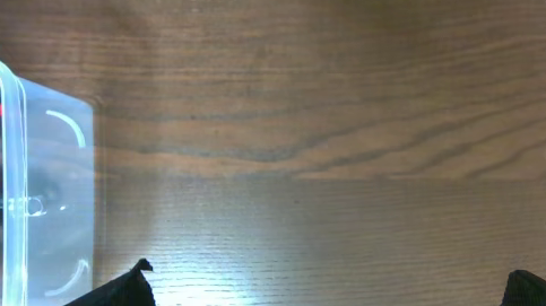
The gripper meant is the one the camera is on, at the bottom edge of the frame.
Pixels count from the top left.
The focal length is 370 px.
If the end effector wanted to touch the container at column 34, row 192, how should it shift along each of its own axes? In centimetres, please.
It's 17.1 cm to the left, 3.1 cm down and 11.4 cm forward in the gripper's frame.
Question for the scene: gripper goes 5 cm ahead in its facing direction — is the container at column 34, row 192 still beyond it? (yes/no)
yes
